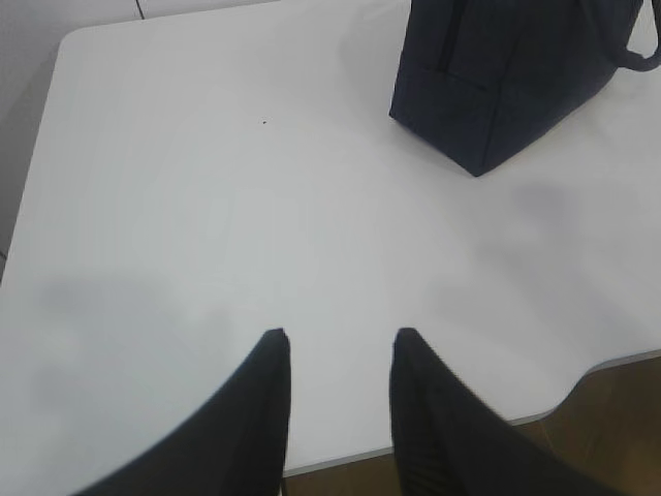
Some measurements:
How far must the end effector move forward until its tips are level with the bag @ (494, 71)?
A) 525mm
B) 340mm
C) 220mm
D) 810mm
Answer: B
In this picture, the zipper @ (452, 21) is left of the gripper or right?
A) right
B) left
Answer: A
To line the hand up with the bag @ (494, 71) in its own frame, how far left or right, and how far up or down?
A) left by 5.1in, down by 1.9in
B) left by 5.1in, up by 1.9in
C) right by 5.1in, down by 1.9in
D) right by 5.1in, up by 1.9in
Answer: D
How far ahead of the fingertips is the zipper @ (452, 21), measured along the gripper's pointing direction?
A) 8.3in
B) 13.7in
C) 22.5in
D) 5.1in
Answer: B
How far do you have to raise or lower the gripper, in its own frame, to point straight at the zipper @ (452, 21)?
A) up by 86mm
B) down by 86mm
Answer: A
